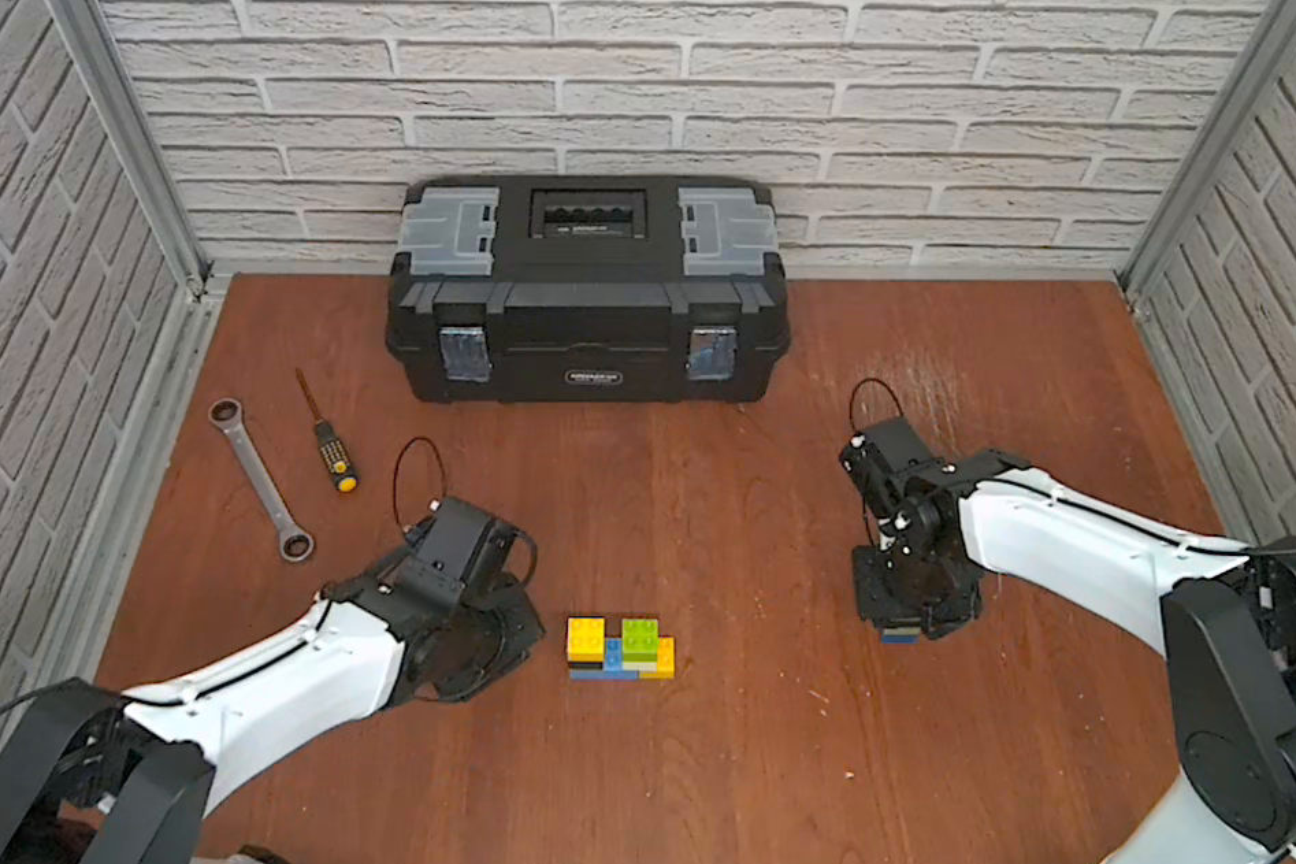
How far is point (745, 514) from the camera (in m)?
1.020
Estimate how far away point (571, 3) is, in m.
1.001
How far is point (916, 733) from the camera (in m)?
0.880
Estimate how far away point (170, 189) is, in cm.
116.0
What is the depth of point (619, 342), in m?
1.014
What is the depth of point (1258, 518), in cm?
104.2
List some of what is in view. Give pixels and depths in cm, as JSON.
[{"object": "yellow black screwdriver", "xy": [334, 456], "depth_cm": 102.5}, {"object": "silver combination wrench", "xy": [293, 544], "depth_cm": 98.6}, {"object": "black plastic toolbox", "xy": [504, 289], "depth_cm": 97.0}]
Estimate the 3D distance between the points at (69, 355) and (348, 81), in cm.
40.2
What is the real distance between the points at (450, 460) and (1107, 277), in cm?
85.6
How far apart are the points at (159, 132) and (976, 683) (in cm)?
103.2
